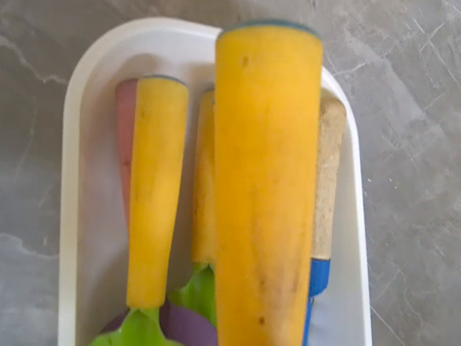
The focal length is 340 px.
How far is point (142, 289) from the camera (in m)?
0.15
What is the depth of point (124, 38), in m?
0.15
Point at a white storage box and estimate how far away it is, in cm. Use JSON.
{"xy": [163, 46], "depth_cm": 16.7}
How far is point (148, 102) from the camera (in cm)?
15.9
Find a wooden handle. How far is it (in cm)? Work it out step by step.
Pixel: (159, 116)
Edges: (130, 191), (178, 195)
Size in pixels = √((178 − 130)² + (195 − 191)²) = 48 px
Physical size ≈ 2.2 cm
Depth = focal length × physical size ÷ size in pixels = 340 × 2.2 ÷ 48 = 15.6 cm
